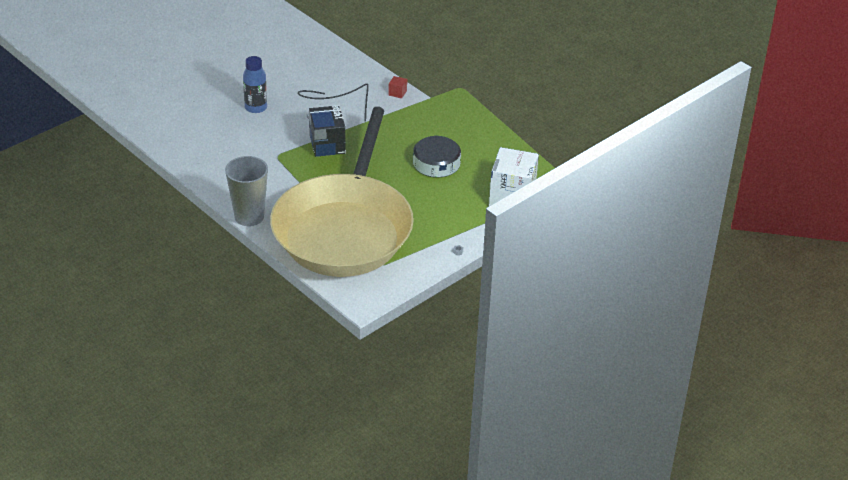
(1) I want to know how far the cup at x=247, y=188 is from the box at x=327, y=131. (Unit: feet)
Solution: 0.8
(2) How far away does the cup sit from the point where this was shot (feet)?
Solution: 8.6
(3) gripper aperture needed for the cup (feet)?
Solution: 0.2
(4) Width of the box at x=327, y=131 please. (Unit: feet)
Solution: 0.2
